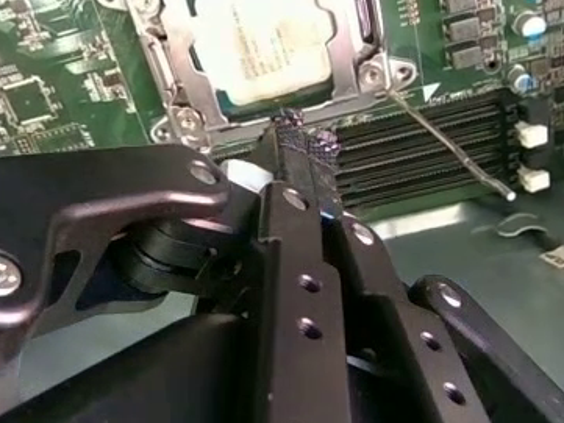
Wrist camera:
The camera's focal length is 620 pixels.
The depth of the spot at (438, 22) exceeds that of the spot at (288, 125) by 6 centimeters.
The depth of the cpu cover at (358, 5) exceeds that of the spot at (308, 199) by 9 centimeters.
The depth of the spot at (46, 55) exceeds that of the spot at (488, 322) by 10 centimeters.
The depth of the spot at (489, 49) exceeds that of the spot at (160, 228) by 12 centimeters.
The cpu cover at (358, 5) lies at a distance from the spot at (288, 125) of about 8 centimeters.
